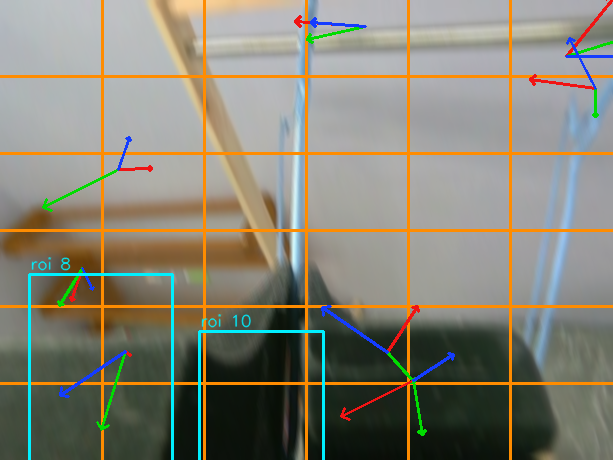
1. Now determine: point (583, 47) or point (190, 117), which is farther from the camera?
Point (190, 117)
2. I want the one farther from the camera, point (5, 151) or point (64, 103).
Point (5, 151)
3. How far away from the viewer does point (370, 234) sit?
23.4 inches
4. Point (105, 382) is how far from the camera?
1.3 inches
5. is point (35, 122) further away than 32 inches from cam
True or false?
False
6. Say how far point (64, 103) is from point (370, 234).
19.4 inches
